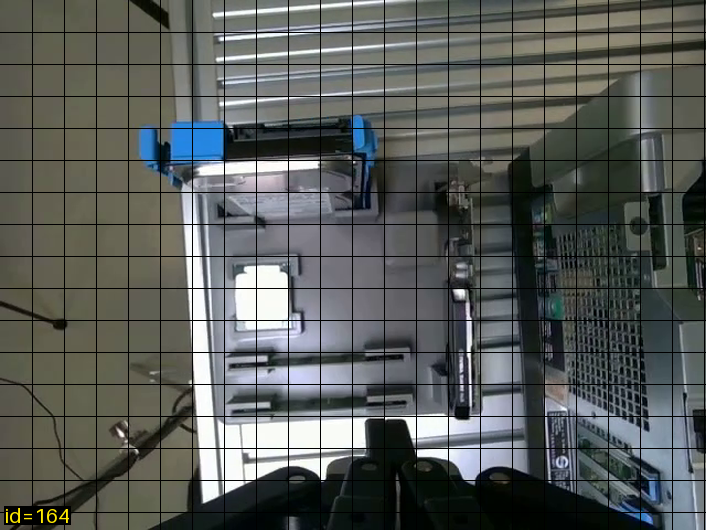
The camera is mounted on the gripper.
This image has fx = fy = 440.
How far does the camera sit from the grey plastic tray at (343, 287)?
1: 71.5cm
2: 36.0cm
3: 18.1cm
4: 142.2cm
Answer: 2
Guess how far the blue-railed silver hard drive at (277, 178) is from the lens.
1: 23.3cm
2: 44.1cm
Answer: 1
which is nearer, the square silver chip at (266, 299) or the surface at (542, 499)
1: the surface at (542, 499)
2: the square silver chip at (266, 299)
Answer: 1
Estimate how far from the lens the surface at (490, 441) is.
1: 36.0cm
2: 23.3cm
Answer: 1
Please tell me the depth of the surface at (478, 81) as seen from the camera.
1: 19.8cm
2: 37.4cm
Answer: 2
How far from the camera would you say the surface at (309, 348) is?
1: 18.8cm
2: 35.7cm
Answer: 2
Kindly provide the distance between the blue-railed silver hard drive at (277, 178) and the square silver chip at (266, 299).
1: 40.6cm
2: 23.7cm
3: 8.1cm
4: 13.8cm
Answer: 4
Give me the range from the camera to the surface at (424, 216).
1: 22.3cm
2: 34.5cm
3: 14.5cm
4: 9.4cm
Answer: 1
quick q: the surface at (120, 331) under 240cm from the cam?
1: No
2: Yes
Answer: 2
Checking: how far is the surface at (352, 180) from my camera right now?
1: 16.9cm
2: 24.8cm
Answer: 2
